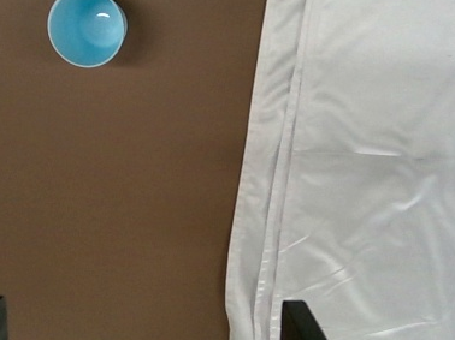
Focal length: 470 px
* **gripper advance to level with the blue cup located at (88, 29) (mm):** 384
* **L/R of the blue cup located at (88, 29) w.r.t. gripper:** left
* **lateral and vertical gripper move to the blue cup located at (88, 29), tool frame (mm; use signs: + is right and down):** [-89, -162]
